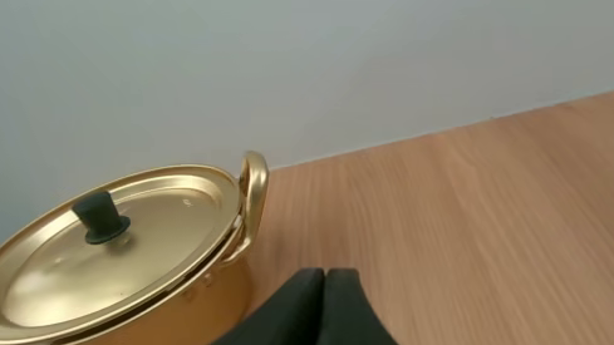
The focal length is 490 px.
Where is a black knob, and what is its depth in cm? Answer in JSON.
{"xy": [97, 211], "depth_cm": 28.7}
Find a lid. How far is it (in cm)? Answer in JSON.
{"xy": [118, 245], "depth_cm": 28.9}
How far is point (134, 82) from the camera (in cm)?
44.9
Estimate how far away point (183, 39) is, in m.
0.433
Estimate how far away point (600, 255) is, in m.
0.301
